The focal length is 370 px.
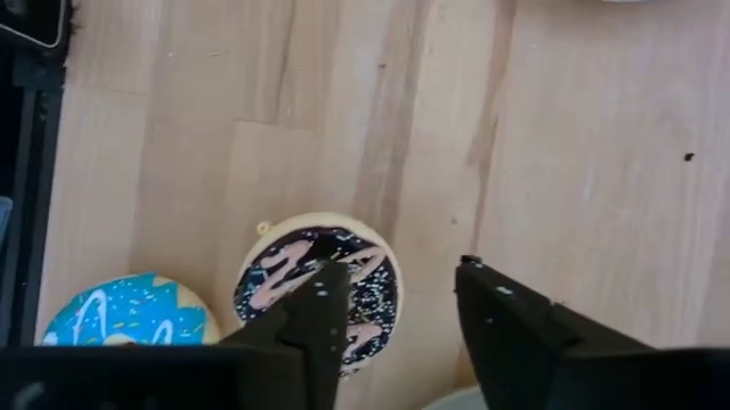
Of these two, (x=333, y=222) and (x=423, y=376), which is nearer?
(x=333, y=222)

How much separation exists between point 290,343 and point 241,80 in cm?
17.1

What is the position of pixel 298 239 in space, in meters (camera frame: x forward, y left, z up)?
(0.171, 0.032, -0.015)

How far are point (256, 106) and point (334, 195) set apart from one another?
63mm

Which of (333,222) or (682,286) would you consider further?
(682,286)

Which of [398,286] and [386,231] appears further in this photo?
[386,231]

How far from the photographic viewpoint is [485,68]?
0.20m

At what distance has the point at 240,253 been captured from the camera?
0.20 metres

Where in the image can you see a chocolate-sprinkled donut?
(373, 298)

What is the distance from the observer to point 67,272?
0.640 feet

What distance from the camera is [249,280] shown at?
171mm

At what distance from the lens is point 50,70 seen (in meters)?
0.19

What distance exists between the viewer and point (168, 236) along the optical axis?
0.20 m

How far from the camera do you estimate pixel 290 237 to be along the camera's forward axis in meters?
0.17

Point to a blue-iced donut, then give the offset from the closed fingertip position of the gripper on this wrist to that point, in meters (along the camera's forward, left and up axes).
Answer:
(131, 313), offset (0.061, 0.120, -0.031)

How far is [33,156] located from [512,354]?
0.793 feet

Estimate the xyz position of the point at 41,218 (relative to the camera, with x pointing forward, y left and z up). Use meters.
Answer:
(0.194, 0.173, -0.006)

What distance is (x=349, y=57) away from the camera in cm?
19.6

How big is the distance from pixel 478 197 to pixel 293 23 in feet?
0.45
